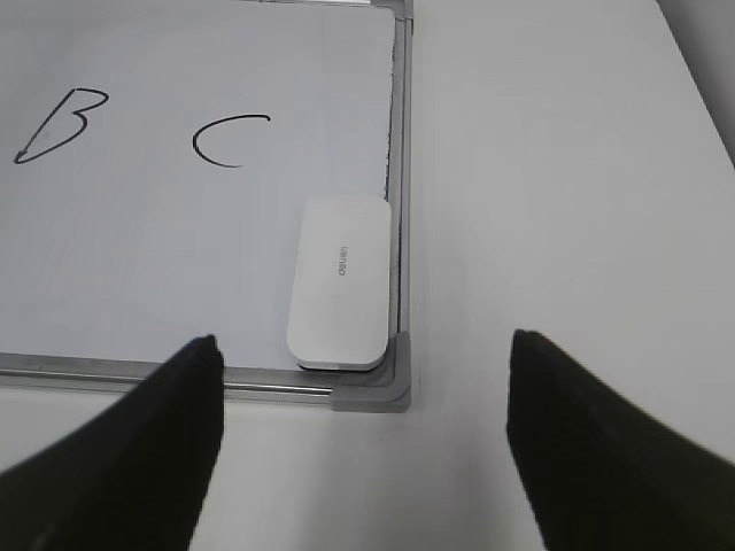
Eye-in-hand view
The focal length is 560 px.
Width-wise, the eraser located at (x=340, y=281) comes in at 6.1 centimeters.
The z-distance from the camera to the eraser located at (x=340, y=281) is 35.4 centimeters.
